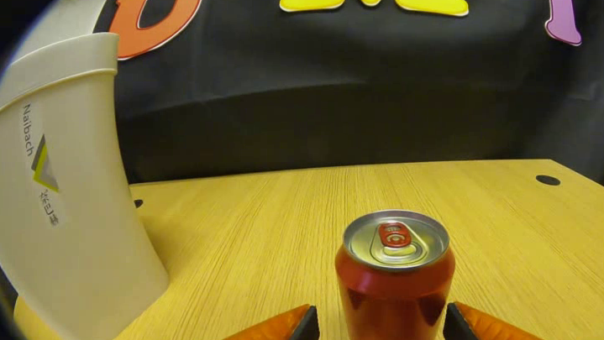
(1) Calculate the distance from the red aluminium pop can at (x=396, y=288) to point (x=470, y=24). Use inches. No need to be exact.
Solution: Just about 20 inches.
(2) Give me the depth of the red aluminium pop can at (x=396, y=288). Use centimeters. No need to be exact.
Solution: Around 9 centimeters.
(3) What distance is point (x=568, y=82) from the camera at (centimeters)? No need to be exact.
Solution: Point (x=568, y=82) sits about 36 centimeters away.
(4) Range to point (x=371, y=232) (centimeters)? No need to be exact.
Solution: It's about 12 centimeters away.
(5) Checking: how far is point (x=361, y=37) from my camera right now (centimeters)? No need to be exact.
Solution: Roughly 40 centimeters from the viewpoint.
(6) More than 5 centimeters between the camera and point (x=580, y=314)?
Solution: yep
